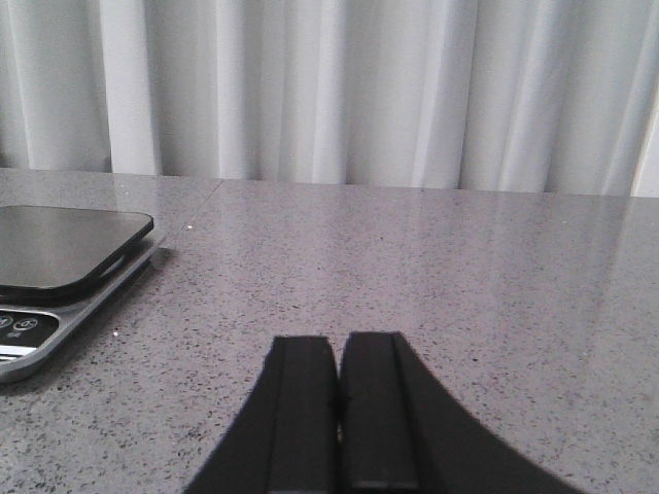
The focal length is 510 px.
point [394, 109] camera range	69.9 cm.
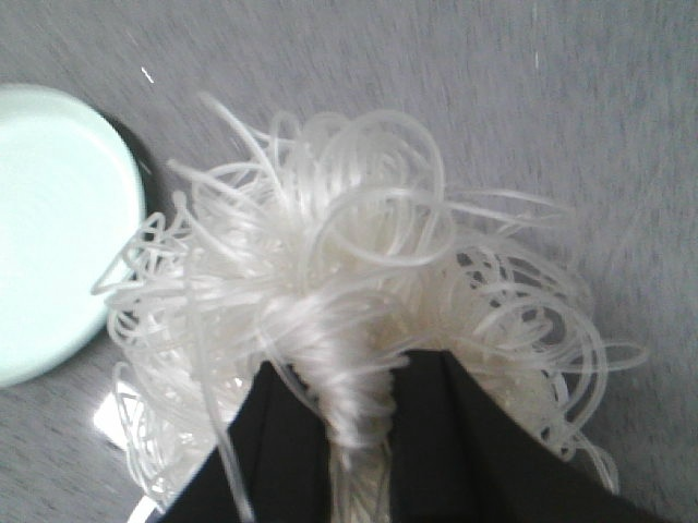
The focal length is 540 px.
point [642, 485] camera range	28.0 cm.
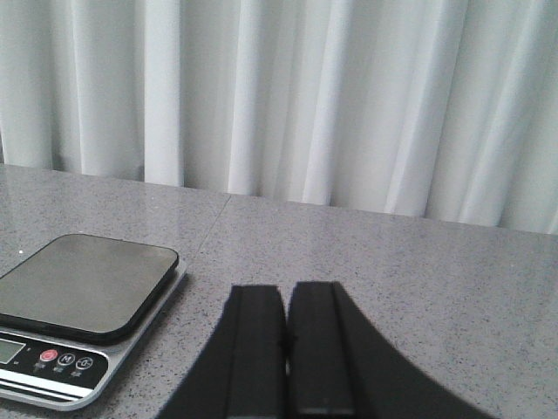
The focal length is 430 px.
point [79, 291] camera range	38.3 cm.
